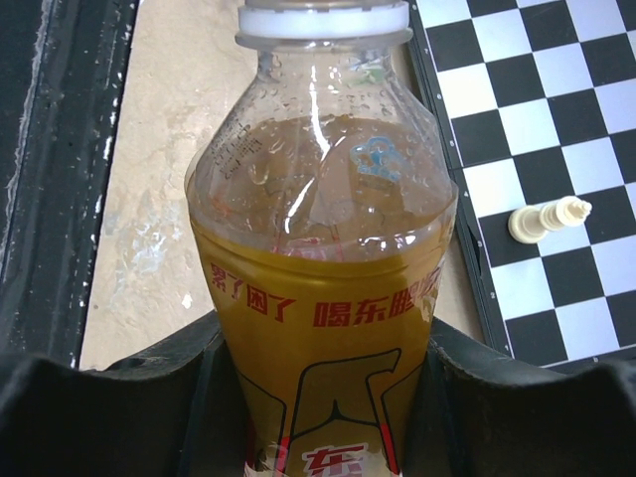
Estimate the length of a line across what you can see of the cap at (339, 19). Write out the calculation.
Actual size ≈ 3.0 cm
Endpoints: (238, 19), (408, 19)
Apparent size = 408 − 238 = 170 px
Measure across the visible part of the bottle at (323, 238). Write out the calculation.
Actual size ≈ 5.0 cm
Endpoints: (196, 238), (449, 238)
Apparent size = 449 − 196 = 253 px
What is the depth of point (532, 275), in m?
0.262
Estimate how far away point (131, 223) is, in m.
0.287
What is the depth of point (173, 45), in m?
0.301
